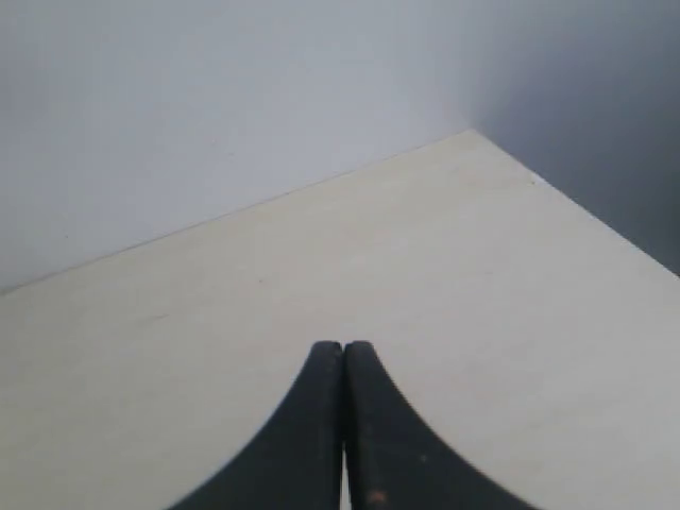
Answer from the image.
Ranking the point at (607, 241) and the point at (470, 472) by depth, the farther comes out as the point at (607, 241).
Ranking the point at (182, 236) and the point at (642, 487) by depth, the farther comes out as the point at (182, 236).
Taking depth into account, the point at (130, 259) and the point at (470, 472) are 60.8 centimetres apart.
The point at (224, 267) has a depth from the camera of 58.2 centimetres.
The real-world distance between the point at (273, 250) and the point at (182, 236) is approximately 12.5 centimetres.
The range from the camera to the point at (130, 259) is 61.7 centimetres.
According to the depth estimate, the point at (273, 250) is 59.1 centimetres from the camera.
